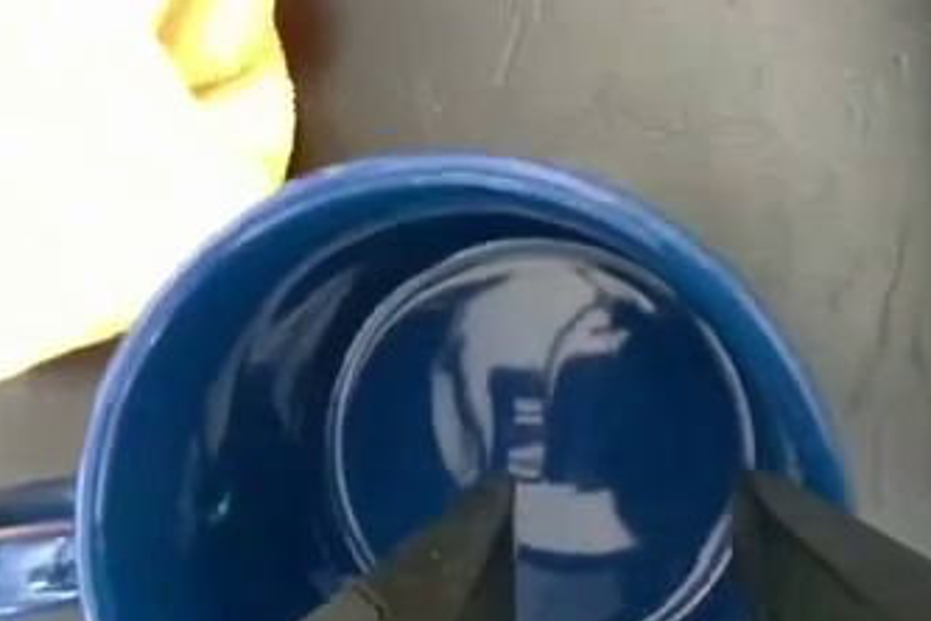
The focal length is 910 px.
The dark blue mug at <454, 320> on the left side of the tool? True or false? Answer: true
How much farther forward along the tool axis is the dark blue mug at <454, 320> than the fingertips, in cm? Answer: Roughly 7.3 centimetres.
